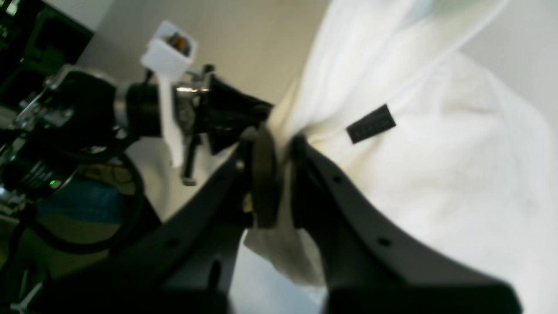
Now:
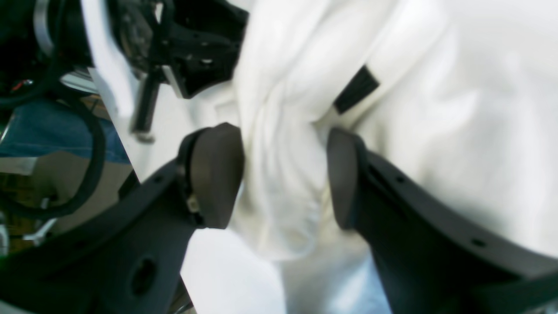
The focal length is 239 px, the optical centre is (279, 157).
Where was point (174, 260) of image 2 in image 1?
on the gripper
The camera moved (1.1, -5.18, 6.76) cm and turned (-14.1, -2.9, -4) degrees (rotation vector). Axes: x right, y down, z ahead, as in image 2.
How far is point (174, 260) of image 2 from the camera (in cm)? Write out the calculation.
In image 1: it moves with the camera, so can't triangulate
Depth: about 7.7 cm
